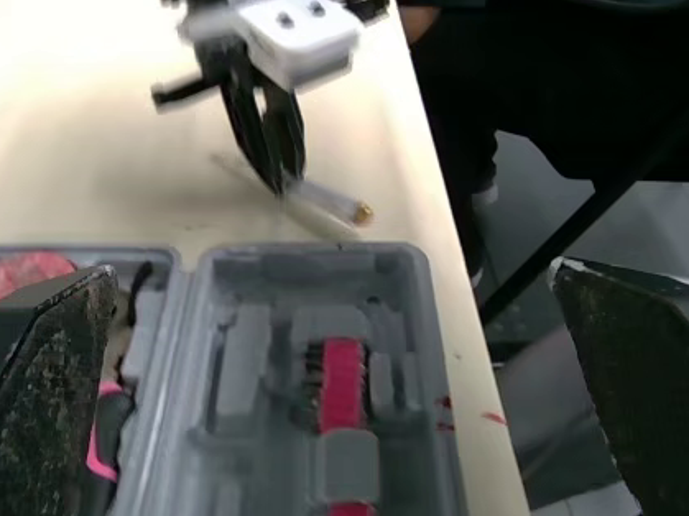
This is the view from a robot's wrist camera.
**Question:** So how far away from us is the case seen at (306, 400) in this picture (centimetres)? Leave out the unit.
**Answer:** 28.0

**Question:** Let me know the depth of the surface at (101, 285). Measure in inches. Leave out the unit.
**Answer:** 3.7

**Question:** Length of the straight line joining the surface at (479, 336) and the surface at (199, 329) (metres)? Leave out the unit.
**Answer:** 0.134

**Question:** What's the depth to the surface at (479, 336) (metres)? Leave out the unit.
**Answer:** 0.324

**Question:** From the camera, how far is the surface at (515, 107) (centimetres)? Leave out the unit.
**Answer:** 92.4

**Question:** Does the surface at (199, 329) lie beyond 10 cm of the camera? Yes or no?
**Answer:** Yes

